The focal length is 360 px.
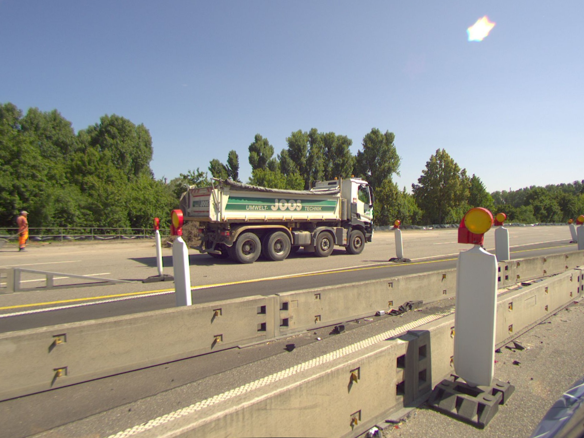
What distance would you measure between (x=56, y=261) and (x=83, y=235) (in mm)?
15546

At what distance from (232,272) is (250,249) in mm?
2598

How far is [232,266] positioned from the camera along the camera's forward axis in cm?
1165

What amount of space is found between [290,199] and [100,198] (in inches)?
813

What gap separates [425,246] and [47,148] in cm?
5320

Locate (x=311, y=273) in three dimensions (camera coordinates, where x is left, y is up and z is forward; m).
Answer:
(-0.58, -1.50, 10.44)

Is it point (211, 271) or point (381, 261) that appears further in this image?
point (381, 261)

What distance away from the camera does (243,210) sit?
12.5 meters

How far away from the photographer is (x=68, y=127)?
182 ft

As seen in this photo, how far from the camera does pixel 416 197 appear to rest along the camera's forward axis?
53.5 meters

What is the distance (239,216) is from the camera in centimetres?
1230

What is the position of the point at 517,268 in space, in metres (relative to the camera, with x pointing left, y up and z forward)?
(-5.05, -1.08, 8.25)

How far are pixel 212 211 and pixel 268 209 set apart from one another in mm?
2164

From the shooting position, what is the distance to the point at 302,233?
556 inches

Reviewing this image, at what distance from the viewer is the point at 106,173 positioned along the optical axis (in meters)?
33.4

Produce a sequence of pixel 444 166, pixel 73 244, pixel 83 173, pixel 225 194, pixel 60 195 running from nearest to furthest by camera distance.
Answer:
pixel 225 194 → pixel 73 244 → pixel 60 195 → pixel 83 173 → pixel 444 166

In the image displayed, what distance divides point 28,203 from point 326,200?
21972mm

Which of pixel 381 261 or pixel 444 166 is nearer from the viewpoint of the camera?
pixel 381 261

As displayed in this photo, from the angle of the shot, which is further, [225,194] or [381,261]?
[381,261]

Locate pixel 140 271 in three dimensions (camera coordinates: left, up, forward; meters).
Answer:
(4.37, -1.47, 10.38)

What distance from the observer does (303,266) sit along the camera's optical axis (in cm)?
1191

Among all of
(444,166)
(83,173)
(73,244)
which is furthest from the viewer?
(444,166)

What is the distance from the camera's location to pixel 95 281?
887 centimetres
